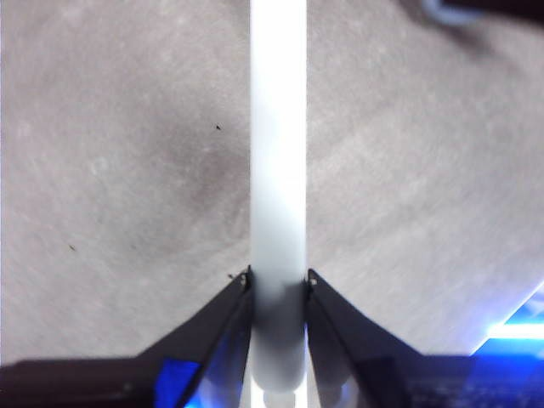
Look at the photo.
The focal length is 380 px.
Query: Give me the depth of the handle seen at <278, 152>.
[A] 18.5in
[B] 4.5in
[C] 37.5in
[D] 9.1in
Result: B
Query: Give me the depth of point <465, 267>.
[A] 11.3in
[B] 6.5in
[C] 3.7in
Result: A
Query: Give me the depth of point <41, 157>.
[A] 12.4in
[B] 2.9in
[C] 6.0in
Result: A
Query: Give me the depth of point <16, 227>.
[A] 5.6in
[B] 2.6in
[C] 25.2in
[D] 11.9in
Result: D
